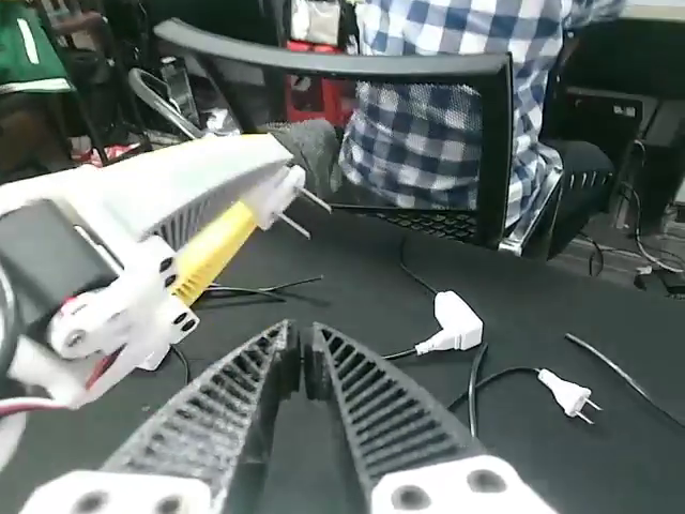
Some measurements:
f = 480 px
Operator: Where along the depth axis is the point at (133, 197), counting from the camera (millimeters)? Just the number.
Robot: 130
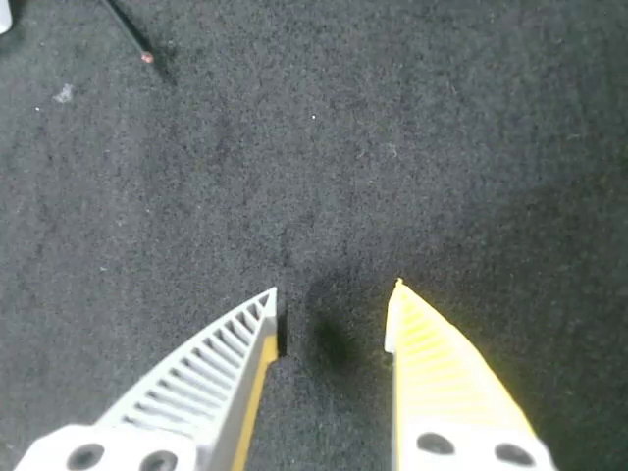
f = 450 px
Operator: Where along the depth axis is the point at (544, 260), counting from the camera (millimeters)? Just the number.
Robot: 130
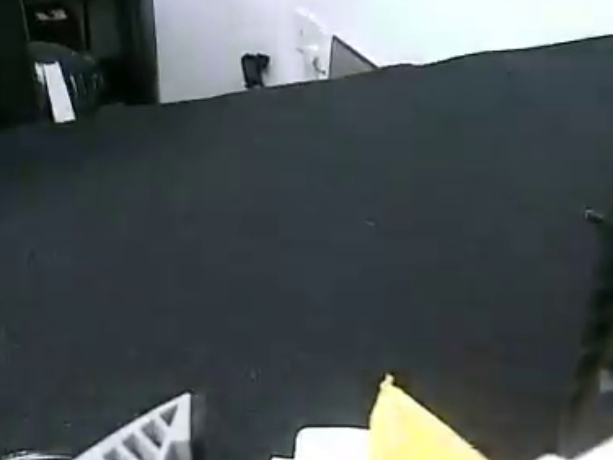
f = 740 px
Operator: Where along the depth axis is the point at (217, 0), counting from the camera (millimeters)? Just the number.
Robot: 1612
